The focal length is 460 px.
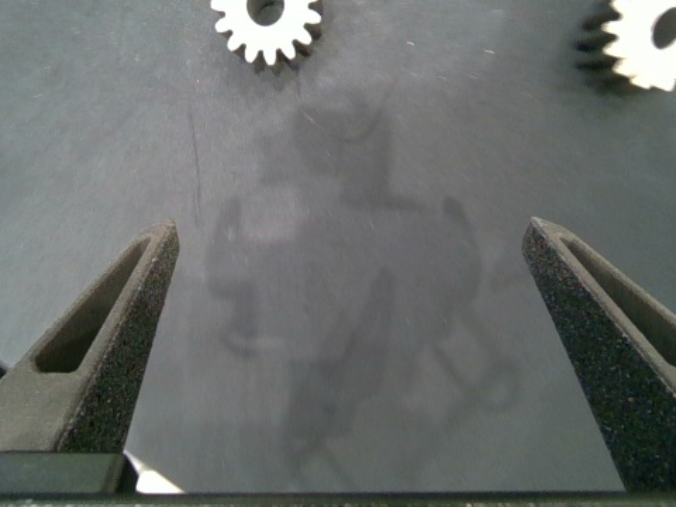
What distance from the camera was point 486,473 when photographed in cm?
25.2

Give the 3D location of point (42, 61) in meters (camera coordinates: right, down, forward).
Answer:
(-0.134, -0.087, 0.197)

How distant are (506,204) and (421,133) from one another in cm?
5.1

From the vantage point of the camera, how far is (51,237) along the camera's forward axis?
219mm

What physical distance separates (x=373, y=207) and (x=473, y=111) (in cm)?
6.0

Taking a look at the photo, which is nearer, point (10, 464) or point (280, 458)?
point (10, 464)

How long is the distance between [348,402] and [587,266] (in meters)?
0.162

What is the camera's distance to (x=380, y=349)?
23.4cm

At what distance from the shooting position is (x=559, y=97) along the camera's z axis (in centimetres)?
20.1

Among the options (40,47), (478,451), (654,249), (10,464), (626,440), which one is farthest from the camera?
(478,451)

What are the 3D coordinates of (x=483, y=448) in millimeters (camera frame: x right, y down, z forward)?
(77, 104, 248)

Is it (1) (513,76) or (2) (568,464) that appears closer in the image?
(1) (513,76)

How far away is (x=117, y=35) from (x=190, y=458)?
0.220 m

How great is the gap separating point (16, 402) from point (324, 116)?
16.6 centimetres

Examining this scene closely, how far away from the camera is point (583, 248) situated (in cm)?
11.2

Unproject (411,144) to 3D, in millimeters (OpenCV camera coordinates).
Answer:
(33, -49, 207)

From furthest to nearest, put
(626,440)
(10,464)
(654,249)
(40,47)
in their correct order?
(654,249), (40,47), (626,440), (10,464)

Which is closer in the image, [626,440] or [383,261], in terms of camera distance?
[626,440]

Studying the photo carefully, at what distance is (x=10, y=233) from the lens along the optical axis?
219 mm

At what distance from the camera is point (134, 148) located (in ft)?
0.681

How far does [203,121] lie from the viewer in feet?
0.671

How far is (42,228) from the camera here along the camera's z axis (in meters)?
0.218

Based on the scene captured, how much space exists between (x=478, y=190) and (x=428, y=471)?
6.05 inches
